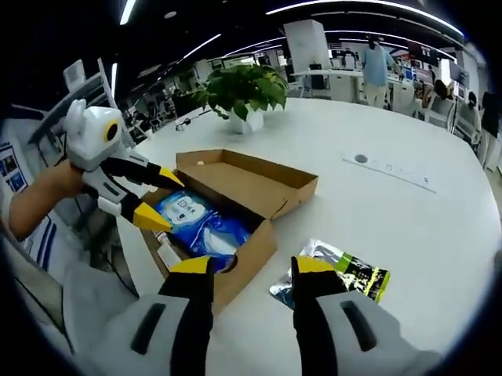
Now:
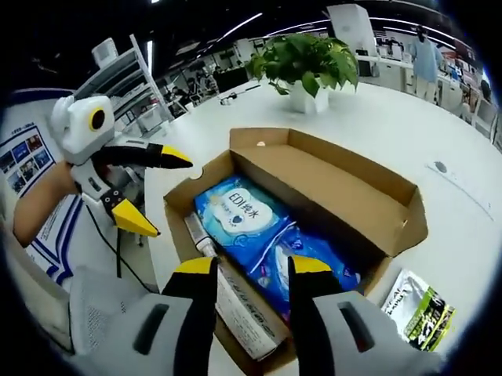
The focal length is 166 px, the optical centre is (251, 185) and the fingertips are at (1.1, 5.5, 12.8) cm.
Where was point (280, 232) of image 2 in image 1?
[207, 219]
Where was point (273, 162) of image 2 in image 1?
[208, 176]
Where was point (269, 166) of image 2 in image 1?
[204, 179]
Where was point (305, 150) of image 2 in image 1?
[234, 164]
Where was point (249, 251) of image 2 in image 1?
[188, 234]
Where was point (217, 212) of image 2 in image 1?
[169, 213]
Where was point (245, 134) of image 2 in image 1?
[188, 156]
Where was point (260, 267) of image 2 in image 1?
[195, 242]
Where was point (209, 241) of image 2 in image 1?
[165, 234]
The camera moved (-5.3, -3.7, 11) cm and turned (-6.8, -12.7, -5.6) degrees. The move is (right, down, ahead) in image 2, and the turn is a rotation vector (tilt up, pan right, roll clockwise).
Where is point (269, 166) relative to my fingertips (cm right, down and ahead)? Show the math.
Match in image 1: (204, 179)
Lens distortion: too large to triangulate
Depth by eye ≈ 23.9 cm
Right of the camera = (x − centre x) × depth ÷ focal length = (269 − 251) × 23.9 ÷ 166 = 2.6 cm
Down from the camera = (y − centre y) × depth ÷ focal length = (166 − 185) × 23.9 ÷ 166 = -2.7 cm
Offset = (right, down, depth) − fingertips = (2.6, -2.7, 23.9) − (1.1, 5.5, 12.8) = (1.5, -8.2, 11.1) cm
Between the fingers? no
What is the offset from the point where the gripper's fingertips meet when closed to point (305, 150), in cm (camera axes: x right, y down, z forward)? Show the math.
Match in image 1: (234, 164)
Lens distortion: too large to triangulate
Depth by eye ≈ 33.4 cm
Right of the camera ≈ 11.4 cm
Down from the camera ≈ -7.5 cm
Offset = (right, down, depth) − fingertips = (11.4, -7.5, 33.4) − (1.1, 5.5, 12.8) = (10.3, -13.0, 20.6) cm
Between the fingers? no
